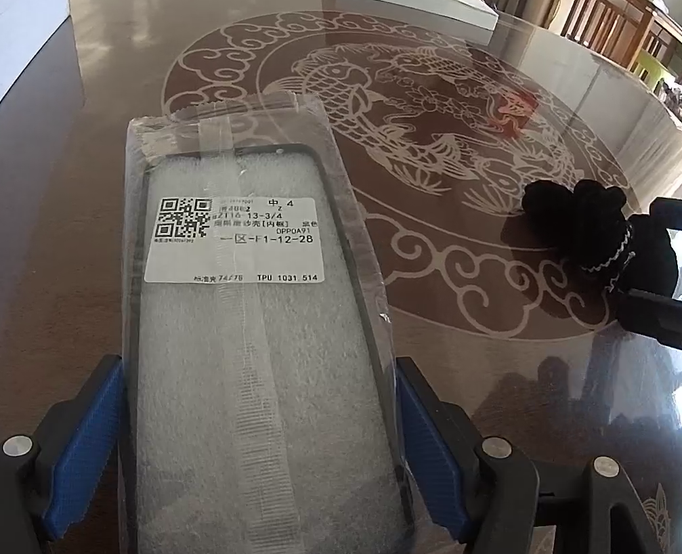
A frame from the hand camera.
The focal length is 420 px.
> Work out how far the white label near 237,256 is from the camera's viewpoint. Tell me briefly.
The depth is 5.3 inches.
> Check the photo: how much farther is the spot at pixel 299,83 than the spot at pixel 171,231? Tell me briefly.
The spot at pixel 299,83 sits 3.9 inches further back.
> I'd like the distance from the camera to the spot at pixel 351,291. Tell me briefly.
Its depth is about 5.4 inches.
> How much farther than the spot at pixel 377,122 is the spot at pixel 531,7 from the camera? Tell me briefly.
The gap is 69.2 inches.
